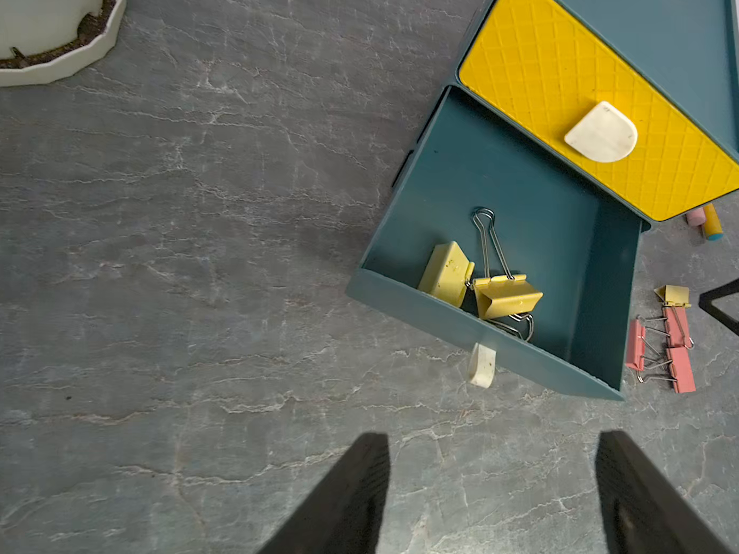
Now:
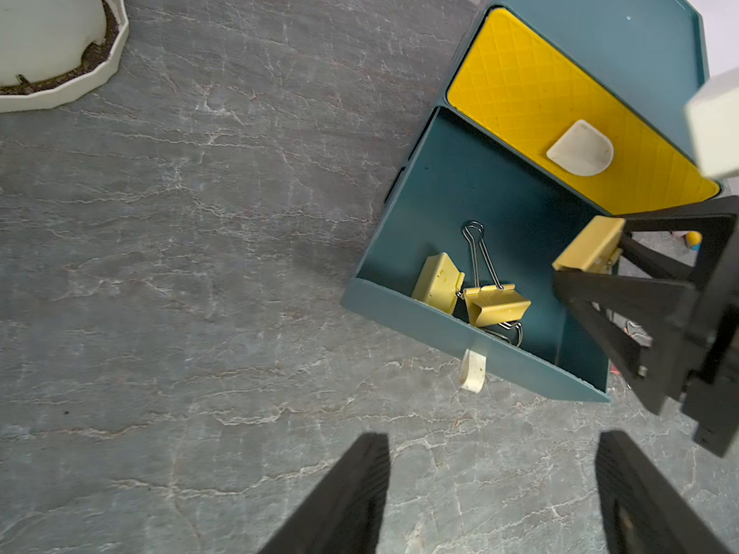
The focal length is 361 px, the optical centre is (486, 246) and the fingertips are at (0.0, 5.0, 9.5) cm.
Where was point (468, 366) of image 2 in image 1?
[477, 360]
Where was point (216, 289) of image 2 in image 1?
[219, 274]
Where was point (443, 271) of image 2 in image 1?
[452, 260]
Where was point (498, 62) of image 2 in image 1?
[515, 36]
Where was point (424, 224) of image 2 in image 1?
[432, 210]
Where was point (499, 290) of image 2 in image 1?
[510, 281]
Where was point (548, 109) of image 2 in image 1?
[568, 89]
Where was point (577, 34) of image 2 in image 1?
[602, 6]
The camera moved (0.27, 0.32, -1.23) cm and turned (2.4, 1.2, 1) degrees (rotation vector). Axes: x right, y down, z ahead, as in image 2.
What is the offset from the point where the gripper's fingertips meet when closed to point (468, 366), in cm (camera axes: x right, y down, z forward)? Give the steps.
In image 1: (477, 360)
Lens distortion: small, but non-square pixels can throw off triangulation
Estimated depth ≈ 23.0 cm
Right of the camera ≈ -1.2 cm
Down from the camera ≈ 7.1 cm
Offset = (right, down, depth) - fingertips = (-1.2, 7.1, 23.0) - (0.0, 5.0, 9.5) = (-1.2, 2.1, 13.5) cm
Would the fingertips close on that exact spot? no
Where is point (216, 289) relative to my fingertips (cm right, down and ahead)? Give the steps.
In image 1: (219, 274)
Lens distortion: small
Without the rotation = (219, 274) rotated by (-2.4, -1.2, -1) degrees = (207, 295)
Shift in x = 207 - 216 = -9 px, too small to triangulate
Estimated depth ≈ 26.7 cm
Right of the camera ≈ -20.1 cm
Down from the camera ≈ 3.0 cm
Offset = (right, down, depth) - fingertips = (-20.1, 3.0, 26.7) - (0.0, 5.0, 9.5) = (-20.1, -2.0, 17.2) cm
Would the fingertips close on that exact spot? no
